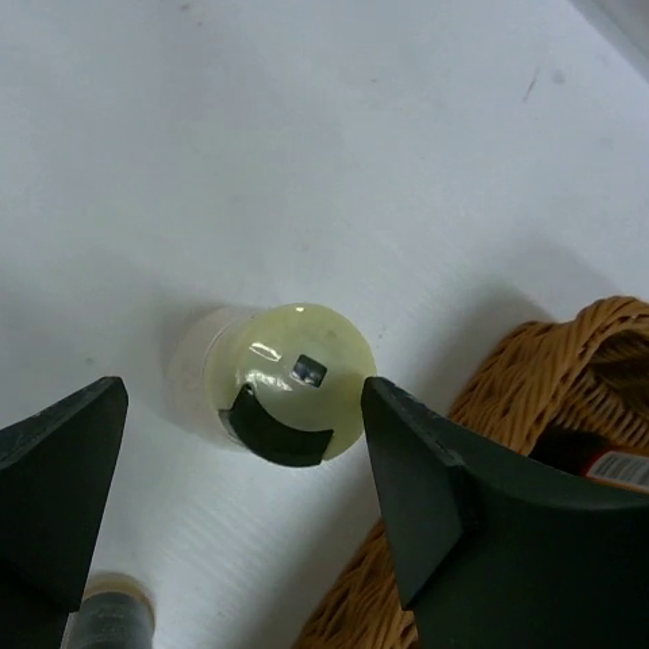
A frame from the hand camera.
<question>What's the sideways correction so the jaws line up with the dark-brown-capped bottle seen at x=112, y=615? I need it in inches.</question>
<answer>Left: 2.1 in</answer>
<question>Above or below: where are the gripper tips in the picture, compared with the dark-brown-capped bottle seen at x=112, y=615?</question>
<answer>Above</answer>
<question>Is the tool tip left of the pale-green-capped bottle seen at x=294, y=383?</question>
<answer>Yes</answer>
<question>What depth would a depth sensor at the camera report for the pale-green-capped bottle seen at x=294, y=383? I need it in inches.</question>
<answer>Around 5.9 in</answer>
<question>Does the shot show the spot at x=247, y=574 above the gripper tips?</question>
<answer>No</answer>
